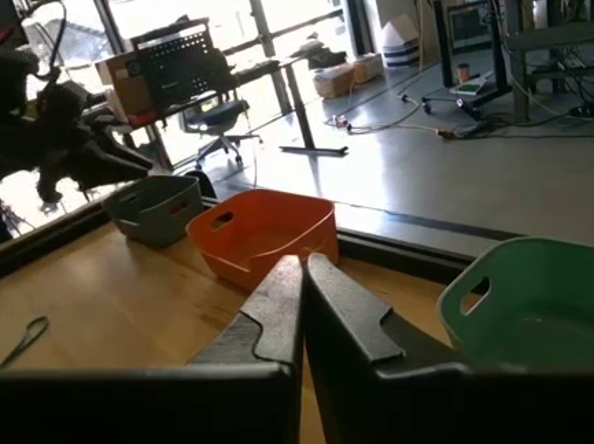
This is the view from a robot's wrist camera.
For the orange basket at <264, 225> to reach the green basket at <583, 307>, which vertical direction in the image does it need to move?
Options: down | up
Answer: down
If the robot picked up the green basket at <583, 307> and carried it to the orange basket at <264, 225>, would that object end up farther from the camera or closer to it than where it started?
Options: closer | farther
Answer: farther
Should the gripper move right or left so that it ends up farther from the green basket at <583, 307>?
Options: right | left
Answer: left
Spatially speaking, is the gripper on the right-hand side of the orange basket at <264, 225>?
Options: Yes | No
Answer: Yes
